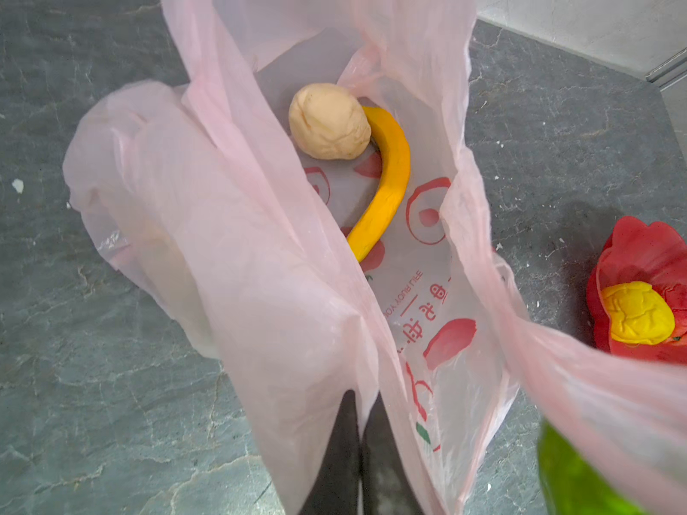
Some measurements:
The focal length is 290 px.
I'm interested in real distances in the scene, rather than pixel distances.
[request] The spot at [200, 408] is how far from the spot at [575, 249]? Reply in plain English.
[reply] roughly 471 millimetres
[request] Of the spot at [682, 121] and the spot at [157, 59], which has the smaller depth? Reply in plain English.
[reply] Should be the spot at [157, 59].
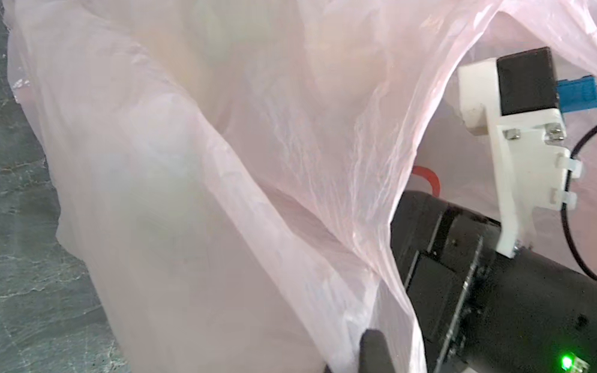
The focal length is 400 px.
[request] The spot at [16, 315] is how far from the spot at [544, 186]? Reply in plain English.
[reply] roughly 294 millimetres
[request] Of the spot at [16, 315] and the spot at [544, 186], which has the smaller depth? Reply in plain English.
[reply] Should be the spot at [544, 186].
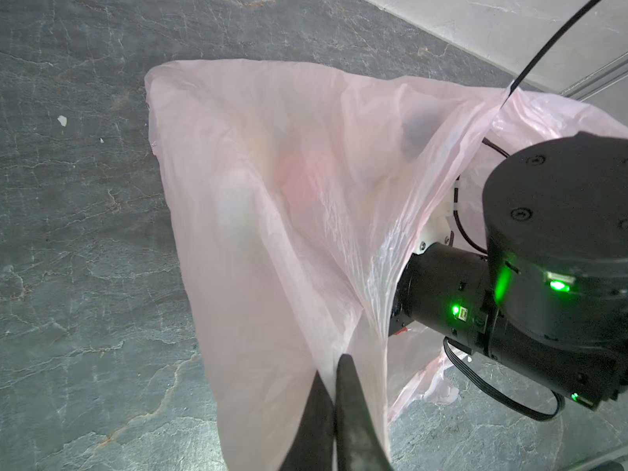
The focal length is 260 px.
[request] The spot at [83, 119] is how far from the spot at [33, 380]? Reply in plain English.
[reply] roughly 215 millimetres
[request] Of the spot at [164, 55] and the spot at [33, 380], which has the smaller depth? Reply in plain English.
[reply] Should be the spot at [33, 380].
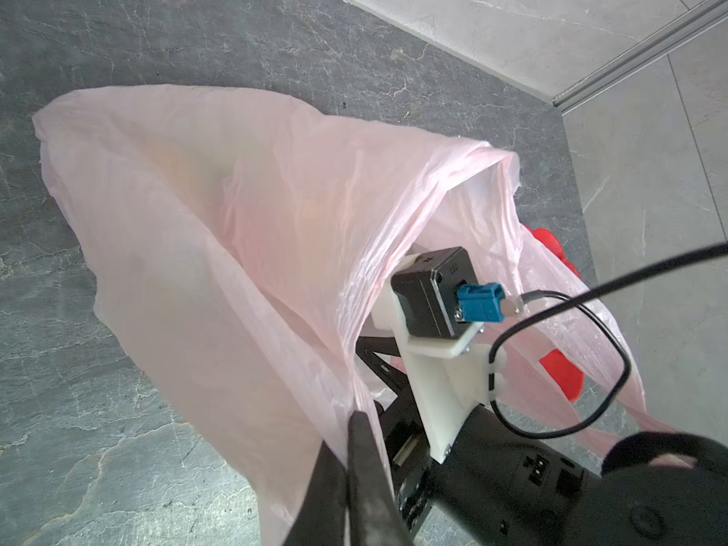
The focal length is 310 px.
[request] The spot at [376, 109] is how far from the spot at [635, 319]? Reply in plain English.
[reply] roughly 684 millimetres
[request] Of the spot at [289, 56] and the spot at [376, 109], which has the smaller depth? Reply in plain English.
[reply] Should be the spot at [289, 56].
